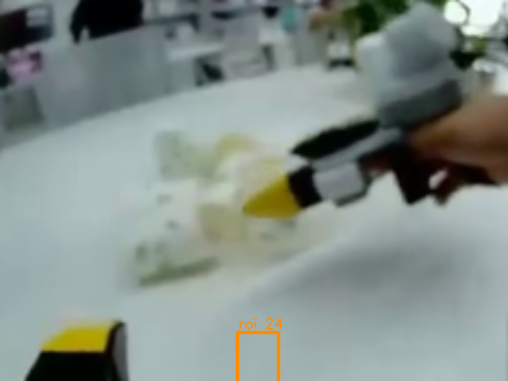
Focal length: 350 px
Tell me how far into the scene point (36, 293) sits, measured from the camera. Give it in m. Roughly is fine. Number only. 0.32
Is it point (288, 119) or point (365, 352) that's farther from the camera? point (288, 119)
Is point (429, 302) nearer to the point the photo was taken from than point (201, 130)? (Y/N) Y.
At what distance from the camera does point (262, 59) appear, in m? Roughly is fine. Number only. 2.99
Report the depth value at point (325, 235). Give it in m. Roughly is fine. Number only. 0.36
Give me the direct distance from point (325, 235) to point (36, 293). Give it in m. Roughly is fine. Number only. 0.33
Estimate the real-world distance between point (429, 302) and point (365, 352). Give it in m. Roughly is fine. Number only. 0.07
